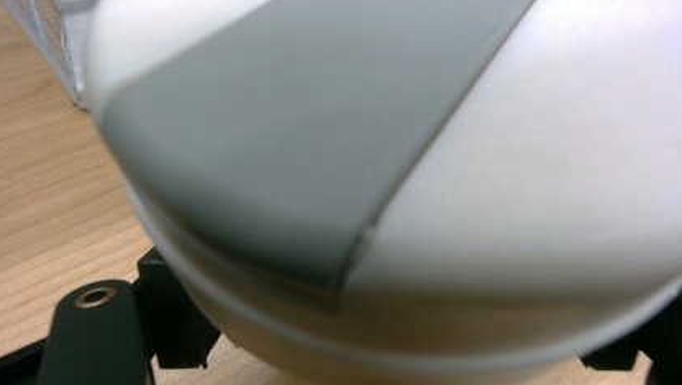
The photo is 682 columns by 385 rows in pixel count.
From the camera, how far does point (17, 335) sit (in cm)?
13.0

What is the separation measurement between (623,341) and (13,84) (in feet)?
0.985

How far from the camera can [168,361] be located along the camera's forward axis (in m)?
0.071

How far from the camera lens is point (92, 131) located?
0.189 m

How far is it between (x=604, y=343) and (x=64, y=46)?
284mm

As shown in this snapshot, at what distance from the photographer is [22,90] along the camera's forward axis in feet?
0.677

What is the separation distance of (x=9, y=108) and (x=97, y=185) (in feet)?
0.283

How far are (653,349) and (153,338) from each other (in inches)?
3.75

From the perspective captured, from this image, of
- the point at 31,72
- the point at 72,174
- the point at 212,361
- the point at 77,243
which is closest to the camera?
the point at 212,361

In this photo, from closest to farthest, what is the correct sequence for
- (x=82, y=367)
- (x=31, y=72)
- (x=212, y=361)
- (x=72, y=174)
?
(x=82, y=367) → (x=212, y=361) → (x=72, y=174) → (x=31, y=72)

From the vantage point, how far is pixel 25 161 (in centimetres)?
17.6

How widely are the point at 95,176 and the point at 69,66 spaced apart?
2.96 inches

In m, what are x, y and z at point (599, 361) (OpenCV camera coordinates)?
(0.053, 0.034, 0.072)

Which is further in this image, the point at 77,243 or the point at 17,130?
the point at 17,130

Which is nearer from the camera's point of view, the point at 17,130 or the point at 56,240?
the point at 56,240

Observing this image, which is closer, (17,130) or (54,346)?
(54,346)

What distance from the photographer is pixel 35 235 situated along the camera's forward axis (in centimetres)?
15.3

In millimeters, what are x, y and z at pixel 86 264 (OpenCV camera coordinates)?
(-105, 30, 146)

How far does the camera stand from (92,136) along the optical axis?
0.187m

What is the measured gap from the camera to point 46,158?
178 millimetres

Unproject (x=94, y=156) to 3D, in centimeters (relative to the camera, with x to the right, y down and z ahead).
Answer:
(-12.5, -1.8, 17.9)

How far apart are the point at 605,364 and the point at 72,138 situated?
0.235 m

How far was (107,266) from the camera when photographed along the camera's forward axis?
0.479 ft
